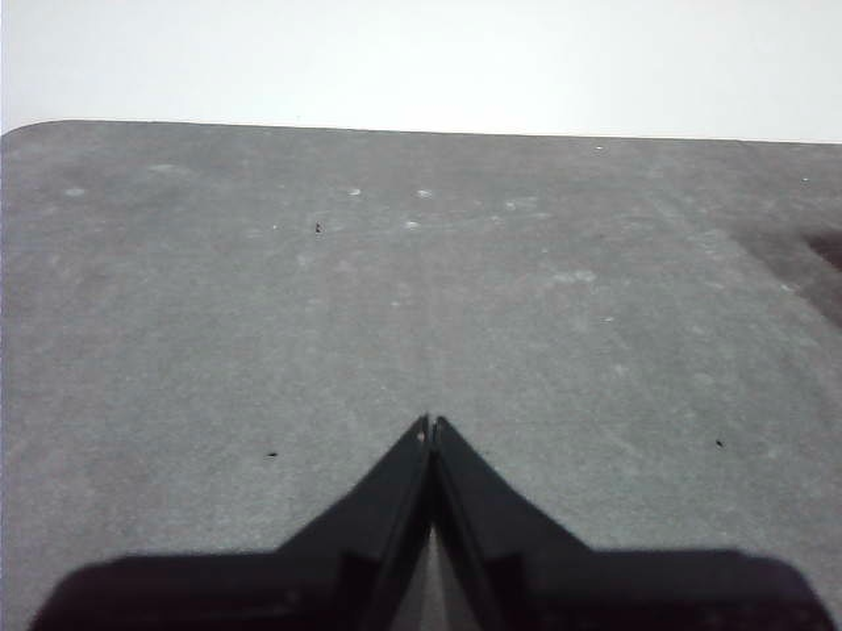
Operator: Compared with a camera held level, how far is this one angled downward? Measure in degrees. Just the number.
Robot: 34
